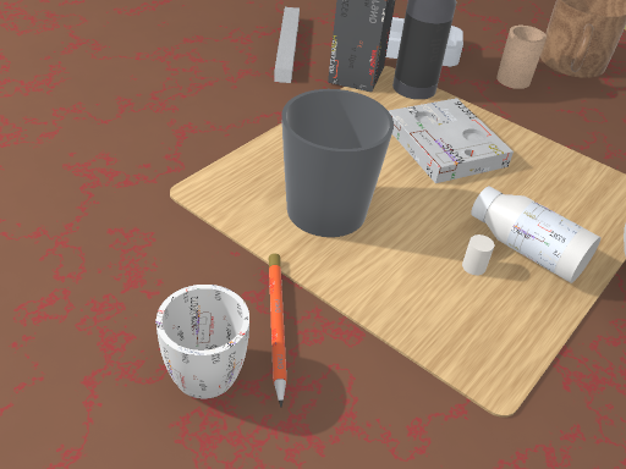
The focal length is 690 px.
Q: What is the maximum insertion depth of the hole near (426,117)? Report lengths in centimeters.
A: 0.5 cm
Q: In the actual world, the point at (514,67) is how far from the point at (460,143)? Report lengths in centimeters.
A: 17.9 cm
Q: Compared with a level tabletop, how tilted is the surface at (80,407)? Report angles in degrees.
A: 0 degrees
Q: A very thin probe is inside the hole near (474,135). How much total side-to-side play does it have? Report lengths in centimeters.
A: 2.5 cm
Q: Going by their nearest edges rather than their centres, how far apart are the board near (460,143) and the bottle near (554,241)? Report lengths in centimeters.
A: 5.2 cm
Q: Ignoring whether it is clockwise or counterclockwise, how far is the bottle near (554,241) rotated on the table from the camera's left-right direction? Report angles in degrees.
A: 43 degrees
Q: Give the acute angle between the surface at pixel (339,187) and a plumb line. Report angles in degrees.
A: 6 degrees
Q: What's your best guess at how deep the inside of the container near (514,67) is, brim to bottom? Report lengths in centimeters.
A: 5.8 cm
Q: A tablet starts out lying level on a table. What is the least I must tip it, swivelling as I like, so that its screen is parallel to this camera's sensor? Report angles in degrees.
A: 48 degrees
